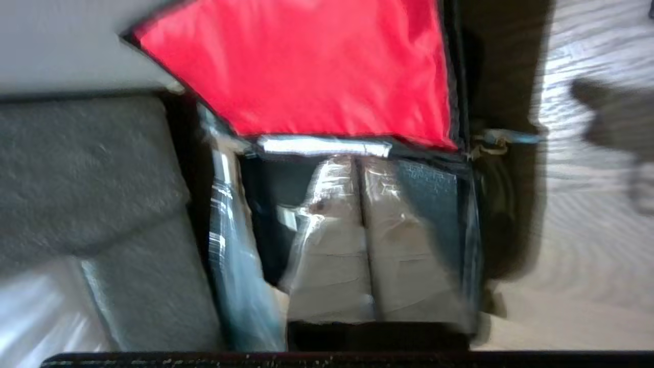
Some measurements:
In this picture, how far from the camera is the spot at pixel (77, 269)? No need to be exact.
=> About 59 cm.
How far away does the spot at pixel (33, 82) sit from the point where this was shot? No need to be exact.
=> About 48 cm.
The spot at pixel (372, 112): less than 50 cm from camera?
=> Yep.
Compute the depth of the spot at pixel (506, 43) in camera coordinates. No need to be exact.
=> About 36 cm.
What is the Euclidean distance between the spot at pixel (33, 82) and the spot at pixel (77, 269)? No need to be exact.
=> About 32 cm.
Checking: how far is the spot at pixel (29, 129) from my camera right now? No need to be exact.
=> About 52 cm.
